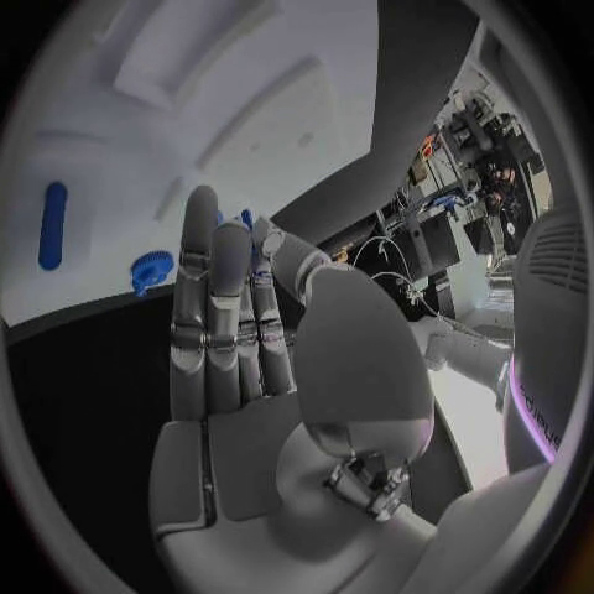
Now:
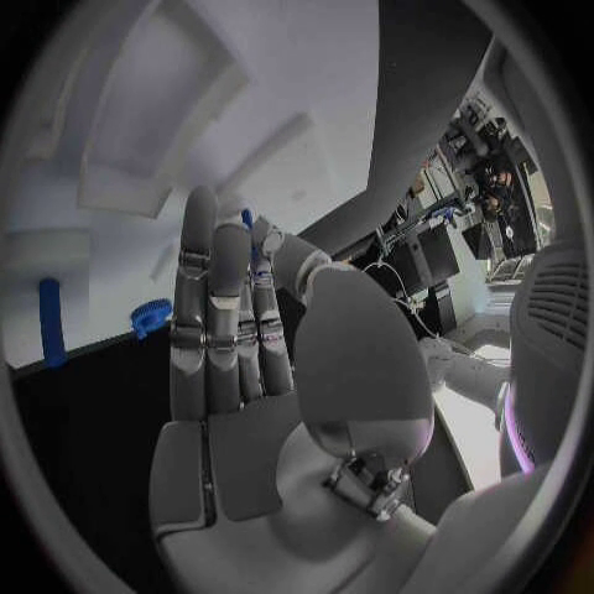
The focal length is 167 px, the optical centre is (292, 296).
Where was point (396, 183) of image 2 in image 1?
[397, 155]
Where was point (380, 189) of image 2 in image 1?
[382, 159]
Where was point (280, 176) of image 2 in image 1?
[290, 115]
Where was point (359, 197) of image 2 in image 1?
[362, 161]
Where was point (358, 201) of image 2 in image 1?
[361, 168]
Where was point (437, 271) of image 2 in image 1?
[438, 259]
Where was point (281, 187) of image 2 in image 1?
[290, 128]
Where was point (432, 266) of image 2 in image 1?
[433, 253]
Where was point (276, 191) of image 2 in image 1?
[286, 131]
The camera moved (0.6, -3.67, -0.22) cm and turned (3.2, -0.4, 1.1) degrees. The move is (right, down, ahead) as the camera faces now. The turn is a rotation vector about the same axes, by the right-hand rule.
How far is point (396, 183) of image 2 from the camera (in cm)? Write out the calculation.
In image 1: (397, 155)
Lens distortion: too large to triangulate
Depth by eye: about 23.2 cm
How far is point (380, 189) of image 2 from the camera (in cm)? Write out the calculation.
In image 1: (382, 159)
Lens distortion: too large to triangulate
Depth by eye: about 23.4 cm
